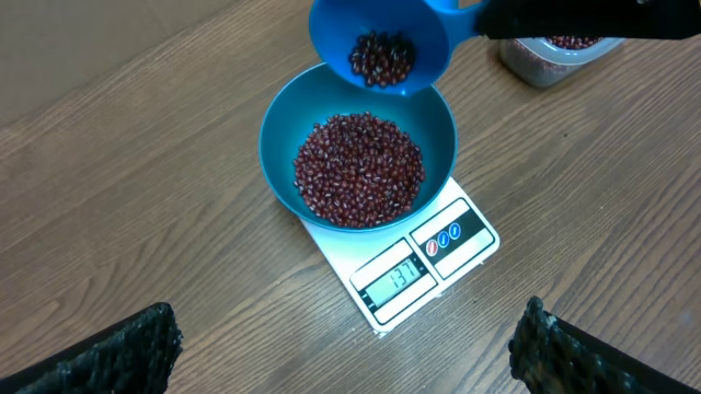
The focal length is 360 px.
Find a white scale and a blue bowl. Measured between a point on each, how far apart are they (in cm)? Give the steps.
White scale: pixel (400, 263), depth ~ 34.4 cm
Blue bowl: pixel (318, 96), depth ~ 35.1 cm
Difference across the image ~ 18.2 cm
Depth difference = 35.1 - 34.4 = 0.7 cm
Straight-line distance = sqrt(difference across the image**2 + depth difference**2) = sqrt(18.2**2 + 0.7**2) = 18.2 cm
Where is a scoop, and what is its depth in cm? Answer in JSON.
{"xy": [436, 23], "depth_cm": 18.5}
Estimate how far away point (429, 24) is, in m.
0.19
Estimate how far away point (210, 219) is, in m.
0.39
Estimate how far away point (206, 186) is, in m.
0.41
